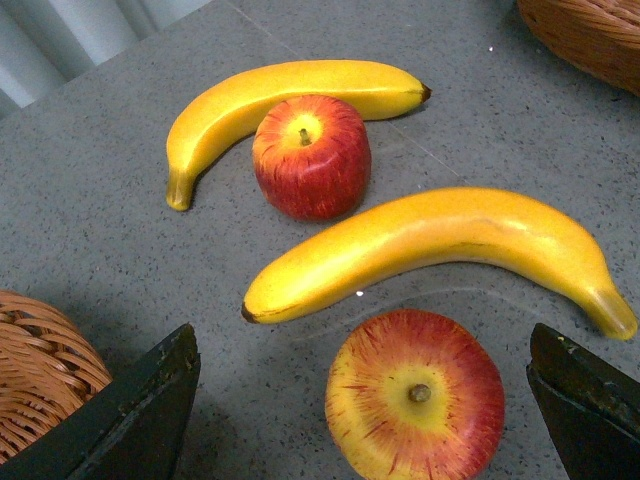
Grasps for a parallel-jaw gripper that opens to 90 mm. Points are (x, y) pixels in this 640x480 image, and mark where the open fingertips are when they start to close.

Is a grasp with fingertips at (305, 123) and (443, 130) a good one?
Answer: No

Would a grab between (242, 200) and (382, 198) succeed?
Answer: Yes

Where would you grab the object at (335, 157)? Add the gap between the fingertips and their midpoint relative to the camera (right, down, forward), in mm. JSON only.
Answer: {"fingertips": [[242, 185], [386, 149]], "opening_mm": 87, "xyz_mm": [-3, -46, 234]}

